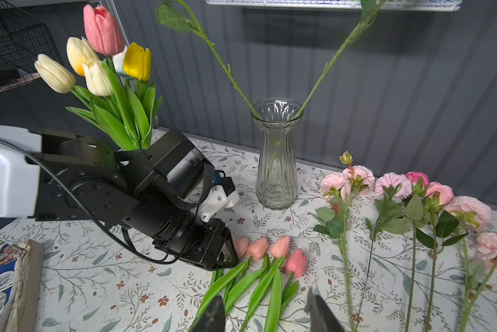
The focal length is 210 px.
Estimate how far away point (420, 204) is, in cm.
44.2
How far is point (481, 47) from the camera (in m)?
0.36
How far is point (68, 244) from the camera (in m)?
0.46
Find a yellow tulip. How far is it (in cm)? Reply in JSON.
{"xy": [138, 58], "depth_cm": 28.9}
